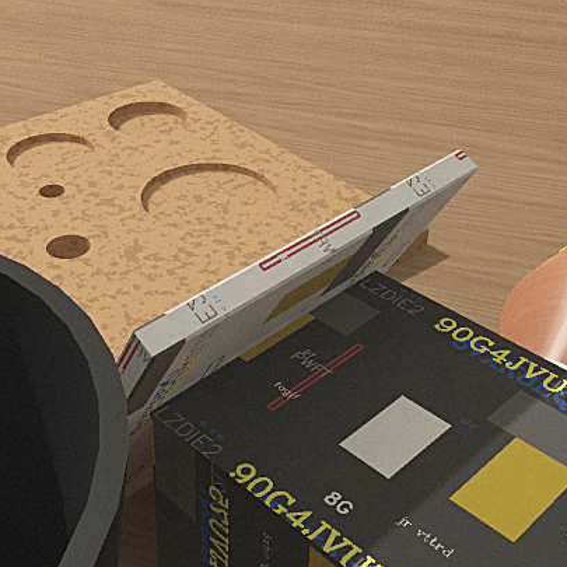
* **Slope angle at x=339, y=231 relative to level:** 28 degrees
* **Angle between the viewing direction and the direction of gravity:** 54 degrees
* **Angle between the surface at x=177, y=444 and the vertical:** 1 degree
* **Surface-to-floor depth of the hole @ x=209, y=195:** 0.3 centimeters
